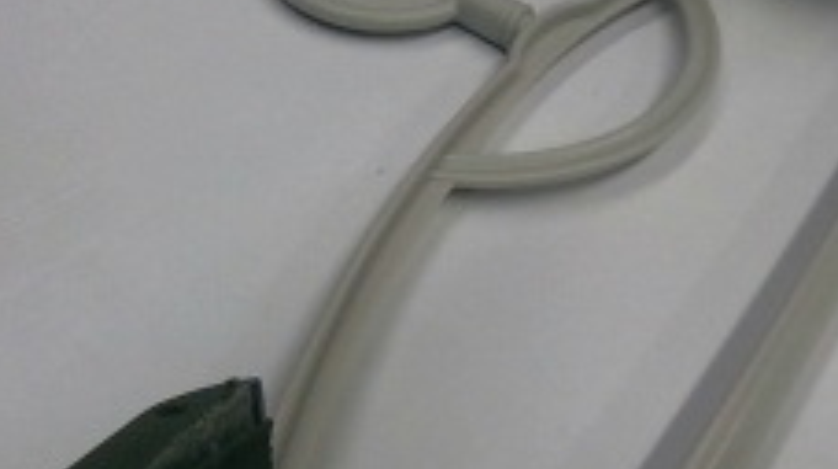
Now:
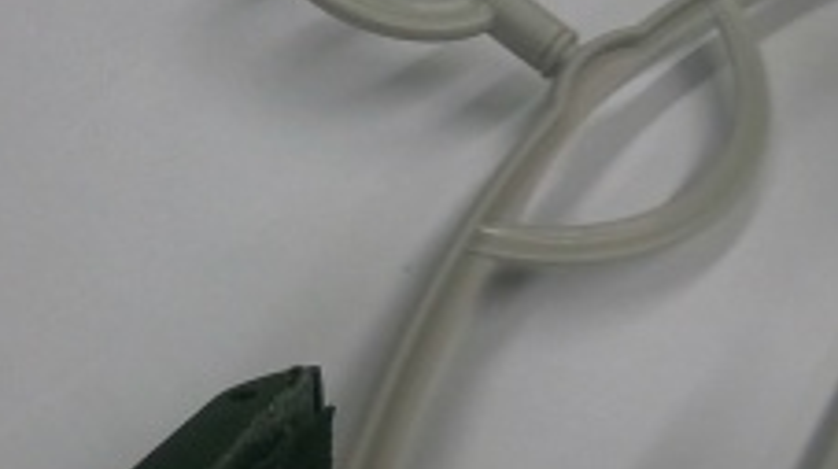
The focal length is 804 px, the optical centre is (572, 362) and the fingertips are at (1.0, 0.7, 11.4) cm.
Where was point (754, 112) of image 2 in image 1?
[704, 53]
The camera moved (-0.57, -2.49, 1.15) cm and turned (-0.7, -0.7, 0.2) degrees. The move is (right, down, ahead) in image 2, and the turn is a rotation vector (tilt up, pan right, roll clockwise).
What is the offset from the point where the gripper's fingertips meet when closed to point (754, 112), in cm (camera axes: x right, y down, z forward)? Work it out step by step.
In image 1: (704, 53)
Lens distortion: small
Corrected for the turn = (704, 53) rotated by (0.7, 0.7, -0.2) degrees = (714, 41)
Shift in y = 41 − 112 = -71 px
Pixels from centre = 41 − 362 = -321 px
Depth = (focal length × move down − pixels from centre × move ahead) ÷ shift = (804 × (-2.49) − (-321) × 1.15) ÷ (-71) = (-2001.96 − (-369.15)) ÷ (-71) = -1632.81 ÷ (-71) = 23.0 cm
Right of the camera = (x − centre x) × depth ÷ focal length = (754 − 572) × 23.0 ÷ 804 = 5.2 cm
Down from the camera = (y − centre y) × depth ÷ focal length = (112 − 362) × 23.0 ÷ 804 = -7.2 cm
From the fingertips = (right, down, depth) − fingertips = (5.2, -7.2, 23.0) − (1.0, 0.7, 11.4) = (4.2, -7.9, 11.6) cm
If I closed now, would that point be between the fingertips? no
